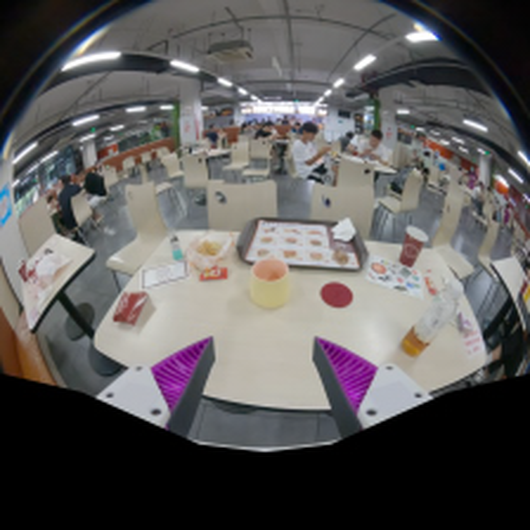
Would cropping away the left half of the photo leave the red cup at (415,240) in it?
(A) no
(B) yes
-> (B)
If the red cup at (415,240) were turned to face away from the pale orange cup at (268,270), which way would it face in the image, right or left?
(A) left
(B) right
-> (B)
